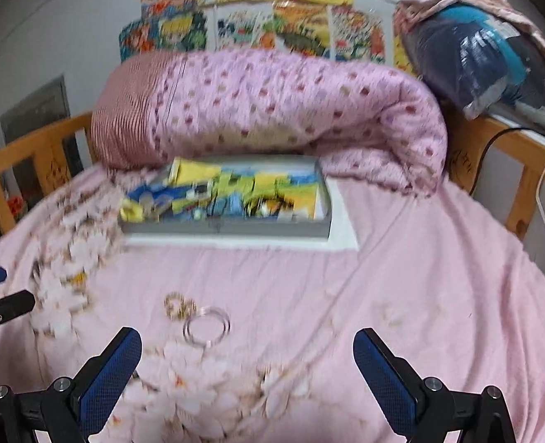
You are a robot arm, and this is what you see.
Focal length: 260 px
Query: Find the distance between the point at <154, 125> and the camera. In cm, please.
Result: 55.2
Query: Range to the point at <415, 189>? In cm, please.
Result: 46.2
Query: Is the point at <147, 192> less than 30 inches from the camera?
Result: yep
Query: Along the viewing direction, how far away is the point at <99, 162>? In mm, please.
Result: 671
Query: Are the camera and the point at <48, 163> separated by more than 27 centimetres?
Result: yep
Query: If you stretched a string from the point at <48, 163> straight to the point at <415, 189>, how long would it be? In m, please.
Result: 0.921
